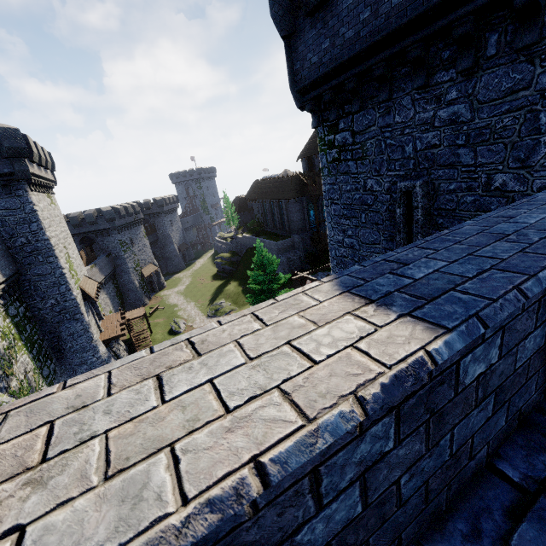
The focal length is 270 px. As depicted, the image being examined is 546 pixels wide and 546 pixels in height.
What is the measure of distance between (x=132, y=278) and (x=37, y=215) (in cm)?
2793

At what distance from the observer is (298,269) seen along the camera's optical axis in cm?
4412

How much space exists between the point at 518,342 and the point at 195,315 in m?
42.4

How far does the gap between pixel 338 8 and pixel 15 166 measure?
22.0m

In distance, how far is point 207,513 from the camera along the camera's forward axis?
0.69 meters

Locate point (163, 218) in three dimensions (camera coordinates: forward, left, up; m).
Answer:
(62.88, 25.25, 12.48)

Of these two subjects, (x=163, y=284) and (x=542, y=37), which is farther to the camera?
(x=163, y=284)

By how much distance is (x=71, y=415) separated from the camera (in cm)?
107

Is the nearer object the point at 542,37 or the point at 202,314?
the point at 542,37

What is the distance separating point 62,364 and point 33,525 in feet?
127

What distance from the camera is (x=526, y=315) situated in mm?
1396

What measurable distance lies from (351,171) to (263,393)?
9475 millimetres

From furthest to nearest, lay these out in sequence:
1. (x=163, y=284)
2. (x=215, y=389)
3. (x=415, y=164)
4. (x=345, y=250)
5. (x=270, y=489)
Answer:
(x=163, y=284) > (x=345, y=250) > (x=415, y=164) > (x=215, y=389) > (x=270, y=489)

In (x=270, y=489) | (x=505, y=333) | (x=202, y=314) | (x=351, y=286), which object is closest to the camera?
(x=270, y=489)

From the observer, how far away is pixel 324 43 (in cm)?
800

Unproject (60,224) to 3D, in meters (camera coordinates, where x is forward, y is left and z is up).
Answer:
(25.45, 19.85, 4.49)

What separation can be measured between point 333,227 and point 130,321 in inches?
1314

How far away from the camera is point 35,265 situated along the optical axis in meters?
20.4

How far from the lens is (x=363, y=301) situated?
4.99 feet

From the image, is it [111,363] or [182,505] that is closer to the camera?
[182,505]

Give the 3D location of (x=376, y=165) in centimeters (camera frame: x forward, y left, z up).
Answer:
(830, -315, 325)

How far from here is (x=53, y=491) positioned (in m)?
0.78

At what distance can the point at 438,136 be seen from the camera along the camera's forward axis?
258 inches
